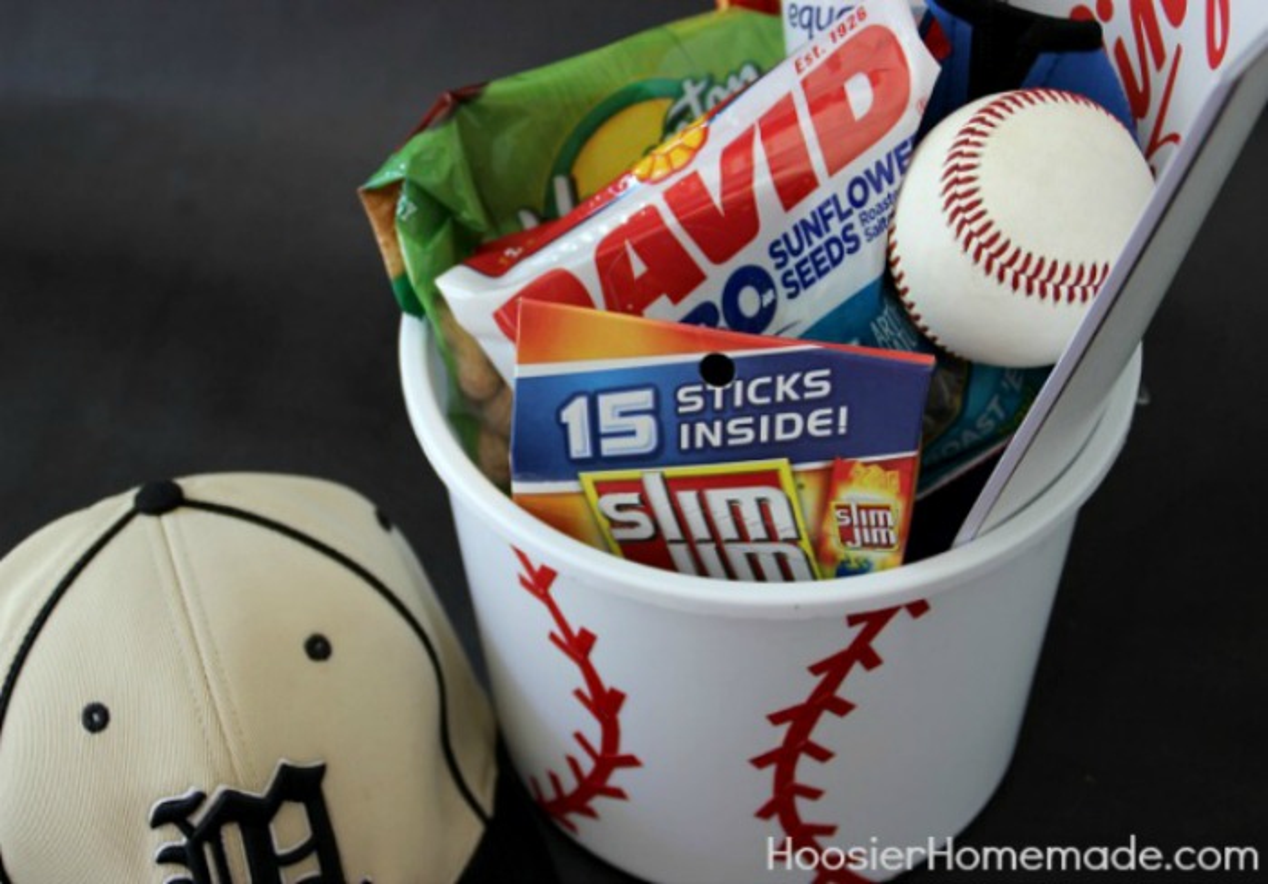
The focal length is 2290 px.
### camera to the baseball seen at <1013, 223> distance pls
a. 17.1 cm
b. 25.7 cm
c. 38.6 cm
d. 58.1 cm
d.

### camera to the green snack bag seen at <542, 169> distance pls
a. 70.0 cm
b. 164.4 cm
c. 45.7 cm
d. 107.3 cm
a.

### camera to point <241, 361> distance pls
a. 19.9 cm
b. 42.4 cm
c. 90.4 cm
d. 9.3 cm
c.

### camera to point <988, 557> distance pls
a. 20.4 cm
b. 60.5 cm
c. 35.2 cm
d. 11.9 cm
b.

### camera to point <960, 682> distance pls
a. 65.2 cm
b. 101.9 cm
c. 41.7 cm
a.

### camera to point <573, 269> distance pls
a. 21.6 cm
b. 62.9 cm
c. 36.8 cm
b.

